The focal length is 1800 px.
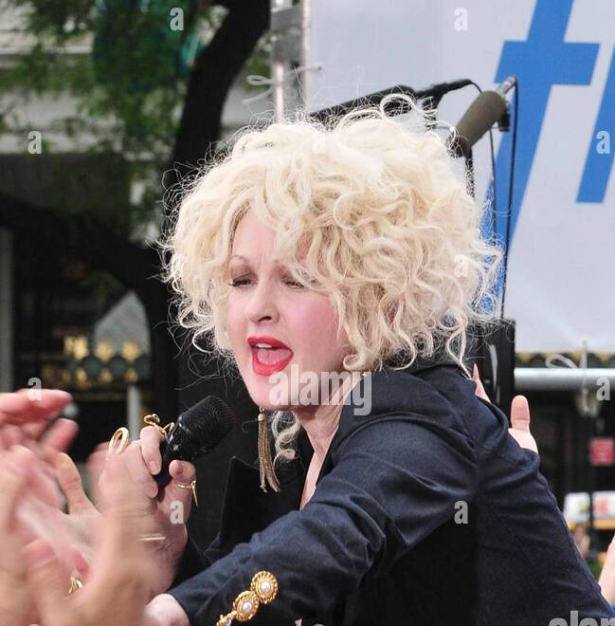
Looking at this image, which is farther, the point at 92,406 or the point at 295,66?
the point at 92,406

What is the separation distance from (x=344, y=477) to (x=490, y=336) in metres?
2.03

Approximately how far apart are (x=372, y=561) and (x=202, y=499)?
220cm

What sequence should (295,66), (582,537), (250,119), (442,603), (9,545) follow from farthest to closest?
(582,537), (295,66), (250,119), (442,603), (9,545)

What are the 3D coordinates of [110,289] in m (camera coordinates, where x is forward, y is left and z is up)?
(15.23, 1.67, 0.19)

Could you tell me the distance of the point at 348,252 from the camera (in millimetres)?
2674

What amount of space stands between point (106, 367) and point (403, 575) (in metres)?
28.2

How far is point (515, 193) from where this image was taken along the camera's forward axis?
608 centimetres

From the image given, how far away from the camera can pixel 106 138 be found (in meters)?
13.7

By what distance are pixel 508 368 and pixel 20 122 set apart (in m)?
10.8

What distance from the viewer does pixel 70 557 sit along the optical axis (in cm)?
201

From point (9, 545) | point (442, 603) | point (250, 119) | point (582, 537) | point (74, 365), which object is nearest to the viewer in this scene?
point (9, 545)

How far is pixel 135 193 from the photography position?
14758mm

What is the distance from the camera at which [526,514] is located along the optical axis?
2.71 meters

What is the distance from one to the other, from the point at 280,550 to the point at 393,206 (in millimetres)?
678

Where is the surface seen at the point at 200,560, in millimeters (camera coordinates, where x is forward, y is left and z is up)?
(2922, 175, -404)

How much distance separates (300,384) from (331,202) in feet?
0.91

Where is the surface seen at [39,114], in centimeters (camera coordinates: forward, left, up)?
(2731, 403, 298)

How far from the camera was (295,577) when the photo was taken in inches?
86.7

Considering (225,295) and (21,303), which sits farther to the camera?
(21,303)

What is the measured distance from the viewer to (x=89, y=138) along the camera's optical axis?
24.1 m

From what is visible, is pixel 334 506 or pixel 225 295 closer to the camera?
pixel 334 506

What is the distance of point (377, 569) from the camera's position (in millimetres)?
2434
